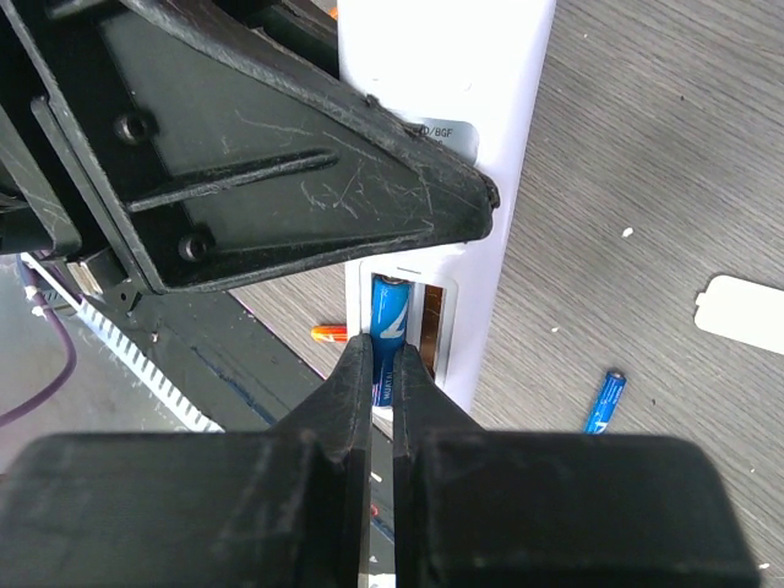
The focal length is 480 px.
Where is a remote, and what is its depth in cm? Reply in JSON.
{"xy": [515, 123], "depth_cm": 10.0}
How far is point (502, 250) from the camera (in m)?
0.12
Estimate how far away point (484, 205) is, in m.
0.10
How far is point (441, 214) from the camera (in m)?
0.10
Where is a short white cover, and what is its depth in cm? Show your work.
Position in the image: (739, 315)
Edges: (735, 340), (752, 280)
Apparent size = sqrt((752 - 735)^2 + (340 - 280)^2) = 62 px
Physical size: about 2.9 cm
Depth = focal length * physical size / apparent size = 480 * 2.9 / 62 = 22.5 cm
